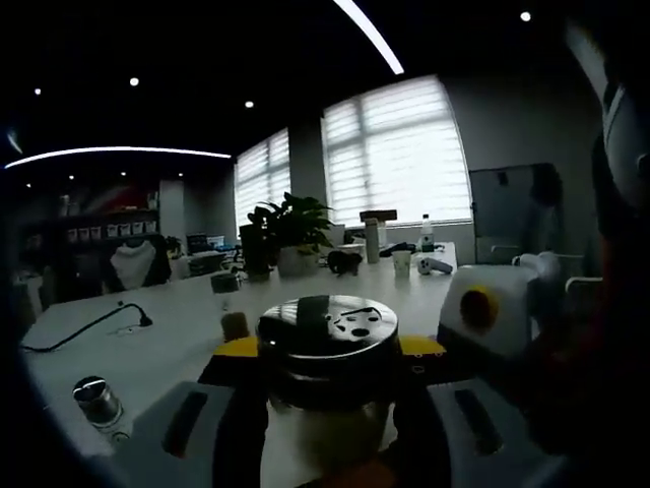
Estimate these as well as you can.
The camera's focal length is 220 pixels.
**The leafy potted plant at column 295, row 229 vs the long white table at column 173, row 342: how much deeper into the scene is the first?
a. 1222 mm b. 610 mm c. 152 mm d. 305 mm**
b

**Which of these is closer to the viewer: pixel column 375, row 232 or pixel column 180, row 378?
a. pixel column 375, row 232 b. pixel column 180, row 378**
b

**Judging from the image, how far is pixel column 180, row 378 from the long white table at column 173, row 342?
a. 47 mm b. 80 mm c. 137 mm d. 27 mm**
c

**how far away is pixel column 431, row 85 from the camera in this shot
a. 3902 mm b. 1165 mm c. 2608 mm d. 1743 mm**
d

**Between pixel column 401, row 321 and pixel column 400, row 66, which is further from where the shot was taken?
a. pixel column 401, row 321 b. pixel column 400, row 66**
b

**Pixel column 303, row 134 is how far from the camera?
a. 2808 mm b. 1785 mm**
a

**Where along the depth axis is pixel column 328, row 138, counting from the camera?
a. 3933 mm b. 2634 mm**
b

